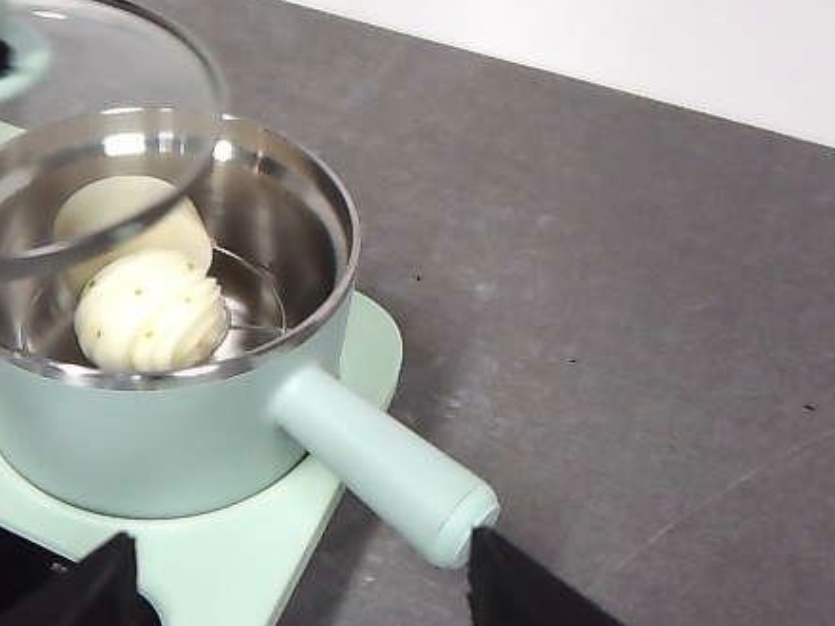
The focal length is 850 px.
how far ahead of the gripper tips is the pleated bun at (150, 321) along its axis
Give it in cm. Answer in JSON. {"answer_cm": 19}
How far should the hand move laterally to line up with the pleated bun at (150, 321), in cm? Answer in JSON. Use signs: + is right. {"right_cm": -6}
